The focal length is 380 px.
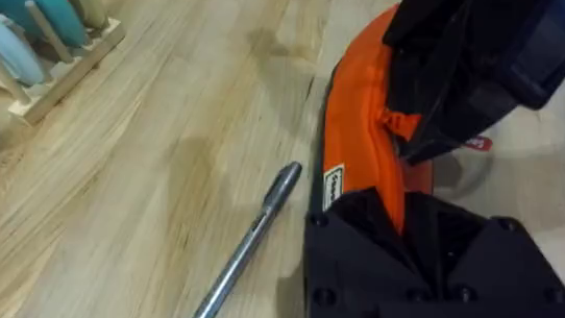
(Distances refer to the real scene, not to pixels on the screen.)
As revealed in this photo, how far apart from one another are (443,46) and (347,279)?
113 millimetres

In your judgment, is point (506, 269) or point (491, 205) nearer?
point (506, 269)

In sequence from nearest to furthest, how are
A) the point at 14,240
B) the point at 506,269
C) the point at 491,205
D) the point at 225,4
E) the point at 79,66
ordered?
1. the point at 506,269
2. the point at 14,240
3. the point at 491,205
4. the point at 79,66
5. the point at 225,4

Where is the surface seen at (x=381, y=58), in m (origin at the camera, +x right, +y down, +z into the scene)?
(0.054, -0.055, 0.207)

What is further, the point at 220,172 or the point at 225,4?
the point at 225,4

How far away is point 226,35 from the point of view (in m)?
0.384

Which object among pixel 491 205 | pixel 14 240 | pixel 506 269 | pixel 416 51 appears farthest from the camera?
pixel 491 205

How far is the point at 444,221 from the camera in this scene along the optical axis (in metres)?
0.160

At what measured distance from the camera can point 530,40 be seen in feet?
0.447

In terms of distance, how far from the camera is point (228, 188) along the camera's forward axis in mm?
288

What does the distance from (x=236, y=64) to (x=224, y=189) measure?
0.135 metres

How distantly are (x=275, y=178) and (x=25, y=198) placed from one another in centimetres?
17.9

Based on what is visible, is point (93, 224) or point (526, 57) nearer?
point (526, 57)

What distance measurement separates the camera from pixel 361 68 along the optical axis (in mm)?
216

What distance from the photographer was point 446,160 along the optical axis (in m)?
0.311

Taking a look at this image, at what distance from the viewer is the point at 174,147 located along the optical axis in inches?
12.09

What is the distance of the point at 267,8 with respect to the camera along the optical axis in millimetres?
410

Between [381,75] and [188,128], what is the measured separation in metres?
0.173

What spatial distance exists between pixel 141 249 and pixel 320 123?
0.562 feet

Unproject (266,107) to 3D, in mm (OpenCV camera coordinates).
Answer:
(-14, -45, 334)

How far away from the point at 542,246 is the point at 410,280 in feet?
0.675

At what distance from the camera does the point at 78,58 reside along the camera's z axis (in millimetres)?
336

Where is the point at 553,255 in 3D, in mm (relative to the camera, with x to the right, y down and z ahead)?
(197, 71, 267)
